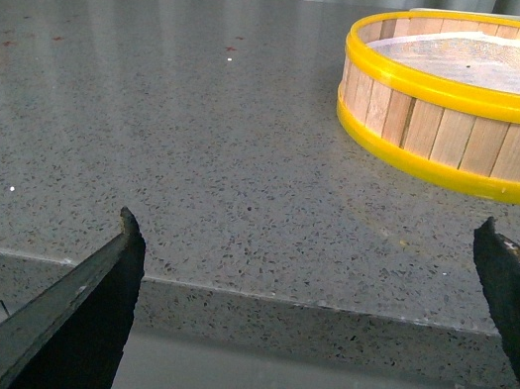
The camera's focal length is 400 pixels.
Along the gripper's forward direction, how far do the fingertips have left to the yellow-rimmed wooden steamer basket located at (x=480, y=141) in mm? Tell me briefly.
Looks like 123 mm.
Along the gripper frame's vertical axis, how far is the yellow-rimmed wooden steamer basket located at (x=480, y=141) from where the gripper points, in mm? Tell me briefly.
Shift 36 mm down.
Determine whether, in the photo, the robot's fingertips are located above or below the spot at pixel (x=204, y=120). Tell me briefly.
The robot's fingertips appear below the spot at pixel (x=204, y=120) in the photo.
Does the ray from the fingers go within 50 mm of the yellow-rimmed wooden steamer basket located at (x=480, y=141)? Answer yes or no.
no
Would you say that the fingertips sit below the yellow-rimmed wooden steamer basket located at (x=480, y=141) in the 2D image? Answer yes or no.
Yes.
